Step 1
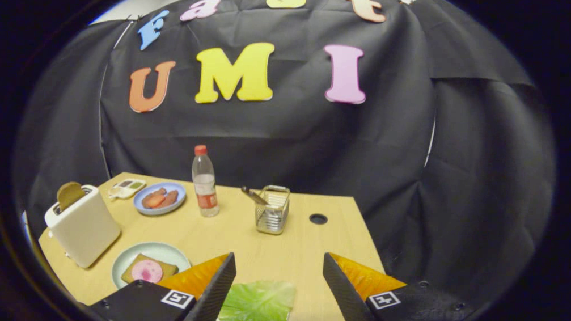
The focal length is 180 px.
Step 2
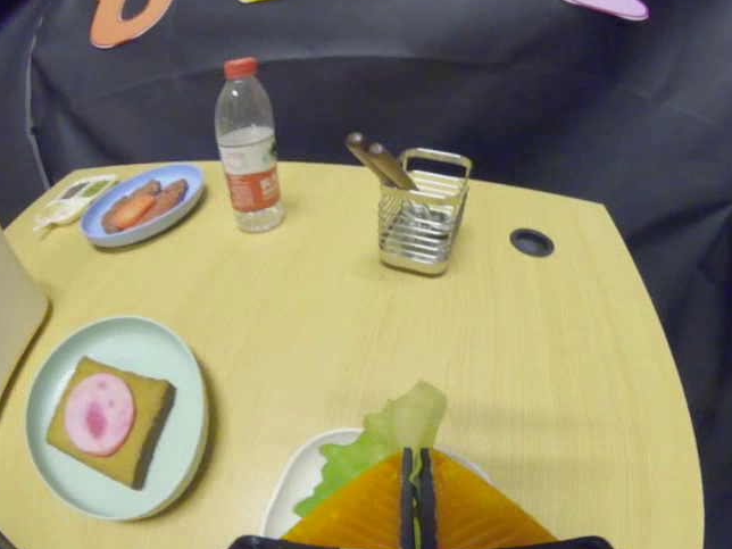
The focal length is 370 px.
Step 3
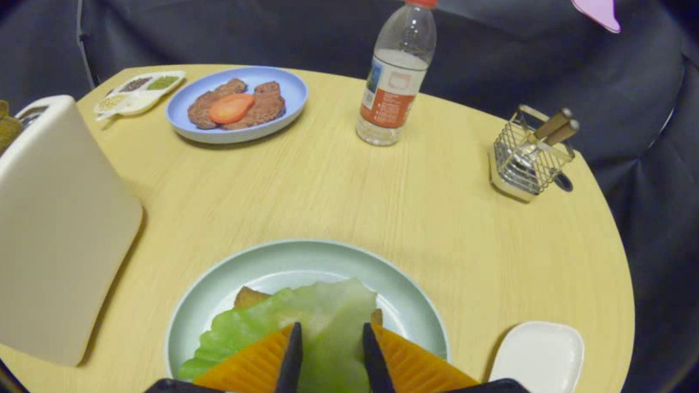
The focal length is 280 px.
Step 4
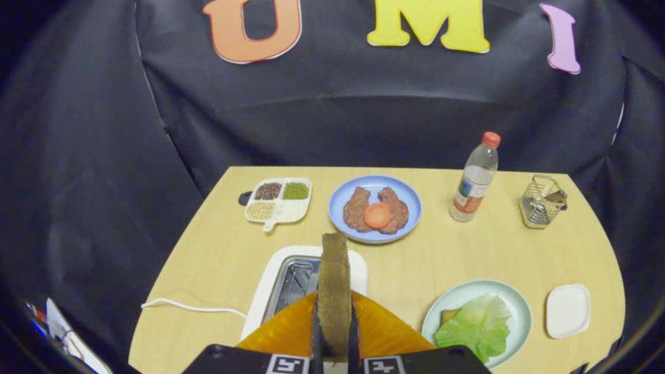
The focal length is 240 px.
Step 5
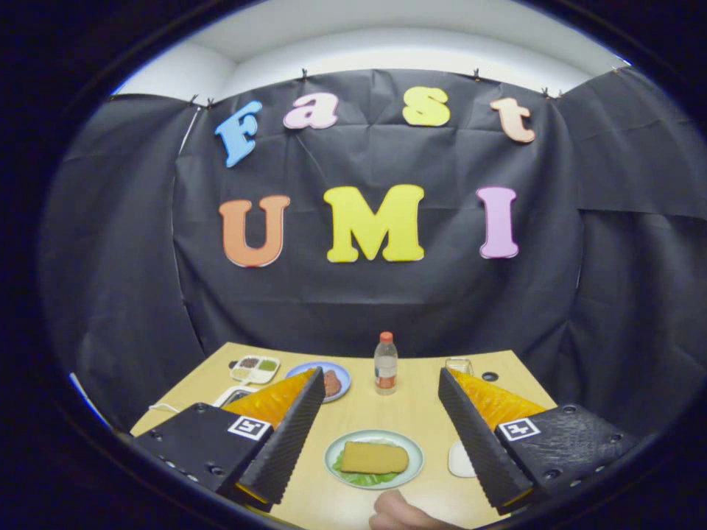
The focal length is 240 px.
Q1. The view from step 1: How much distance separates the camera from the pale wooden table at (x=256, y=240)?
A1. 410 mm.

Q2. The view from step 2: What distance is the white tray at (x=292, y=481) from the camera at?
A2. 201 mm.

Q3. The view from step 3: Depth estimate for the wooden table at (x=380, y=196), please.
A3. 299 mm.

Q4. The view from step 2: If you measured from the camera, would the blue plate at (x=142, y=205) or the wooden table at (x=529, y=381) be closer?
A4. The wooden table.

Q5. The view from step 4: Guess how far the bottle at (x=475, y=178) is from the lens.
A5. 402 mm.

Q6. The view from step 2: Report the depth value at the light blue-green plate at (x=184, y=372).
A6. 257 mm.

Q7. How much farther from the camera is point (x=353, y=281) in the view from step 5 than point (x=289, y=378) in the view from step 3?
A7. 796 mm.

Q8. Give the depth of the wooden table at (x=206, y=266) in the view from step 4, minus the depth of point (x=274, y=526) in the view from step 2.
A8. 257 mm.

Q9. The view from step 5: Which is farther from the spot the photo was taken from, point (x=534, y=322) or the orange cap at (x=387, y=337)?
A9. Point (x=534, y=322).

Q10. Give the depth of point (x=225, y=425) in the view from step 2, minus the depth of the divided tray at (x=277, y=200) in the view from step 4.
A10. -308 mm.

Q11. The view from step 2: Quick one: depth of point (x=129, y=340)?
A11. 286 mm.

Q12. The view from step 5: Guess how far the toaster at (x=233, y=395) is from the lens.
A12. 368 mm.

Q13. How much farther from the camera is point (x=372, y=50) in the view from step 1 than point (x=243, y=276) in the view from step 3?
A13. 375 mm.

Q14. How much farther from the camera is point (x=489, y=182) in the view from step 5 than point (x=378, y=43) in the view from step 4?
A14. 192 mm.

